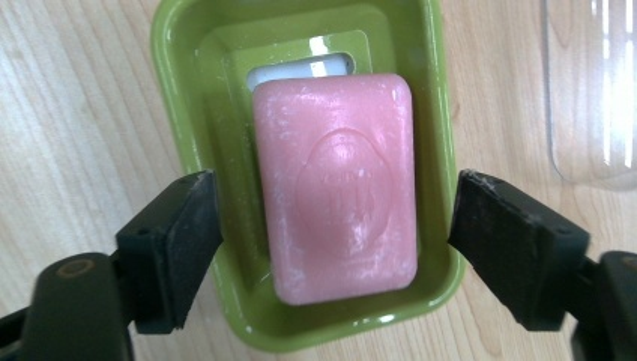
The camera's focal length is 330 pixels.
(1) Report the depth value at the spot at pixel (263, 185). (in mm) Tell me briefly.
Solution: Close to 91 millimetres.
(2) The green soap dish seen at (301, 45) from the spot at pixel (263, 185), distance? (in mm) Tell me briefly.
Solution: ~61 millimetres
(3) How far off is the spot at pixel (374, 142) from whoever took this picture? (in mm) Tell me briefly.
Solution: 99 millimetres or so.
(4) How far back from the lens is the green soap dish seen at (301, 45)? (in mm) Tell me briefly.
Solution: Roughly 121 millimetres.
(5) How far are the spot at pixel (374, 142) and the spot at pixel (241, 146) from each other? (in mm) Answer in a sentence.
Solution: The distance is about 52 millimetres.
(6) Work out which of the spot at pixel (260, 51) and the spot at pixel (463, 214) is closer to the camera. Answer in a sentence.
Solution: That's the spot at pixel (463, 214).
